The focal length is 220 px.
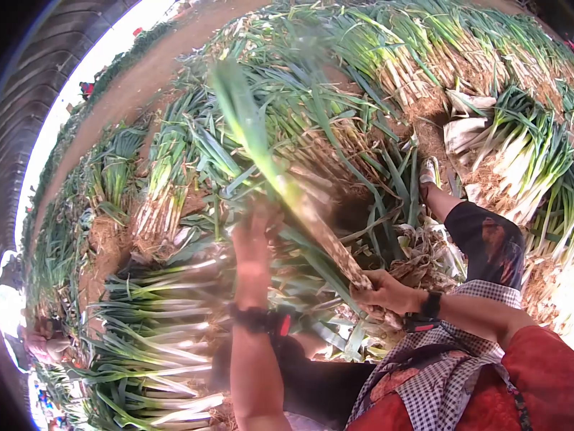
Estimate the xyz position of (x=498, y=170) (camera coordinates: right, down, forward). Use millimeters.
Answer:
(802, -195, 541)

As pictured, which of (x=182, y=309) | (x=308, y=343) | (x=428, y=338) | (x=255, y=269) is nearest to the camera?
(x=255, y=269)

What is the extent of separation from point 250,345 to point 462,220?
595 millimetres

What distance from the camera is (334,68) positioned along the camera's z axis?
3.516 ft

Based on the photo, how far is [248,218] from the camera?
1.123 ft

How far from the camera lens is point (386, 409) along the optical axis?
197 mm

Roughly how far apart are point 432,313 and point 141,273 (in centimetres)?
136.7

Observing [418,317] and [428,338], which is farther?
[428,338]

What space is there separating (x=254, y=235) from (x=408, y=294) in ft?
0.892

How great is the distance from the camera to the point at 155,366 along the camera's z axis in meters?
0.603

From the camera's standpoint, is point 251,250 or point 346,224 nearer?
point 251,250

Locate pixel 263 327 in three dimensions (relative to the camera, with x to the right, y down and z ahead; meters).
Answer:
(-0.037, 0.160, 0.291)

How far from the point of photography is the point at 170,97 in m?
1.635

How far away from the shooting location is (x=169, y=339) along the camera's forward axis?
70.4 centimetres

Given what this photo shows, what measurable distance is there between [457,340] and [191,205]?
4.081 ft

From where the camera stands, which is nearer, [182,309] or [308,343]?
[308,343]

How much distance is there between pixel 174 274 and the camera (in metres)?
0.952

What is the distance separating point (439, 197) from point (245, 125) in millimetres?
650

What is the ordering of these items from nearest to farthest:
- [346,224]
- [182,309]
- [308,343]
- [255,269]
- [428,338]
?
1. [255,269]
2. [428,338]
3. [308,343]
4. [346,224]
5. [182,309]

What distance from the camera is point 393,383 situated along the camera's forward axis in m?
0.269

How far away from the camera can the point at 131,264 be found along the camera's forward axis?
114.6cm

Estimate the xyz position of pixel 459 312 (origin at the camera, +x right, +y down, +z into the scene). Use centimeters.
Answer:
(28.5, 16.0, 25.9)

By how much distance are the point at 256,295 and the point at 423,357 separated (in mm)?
333
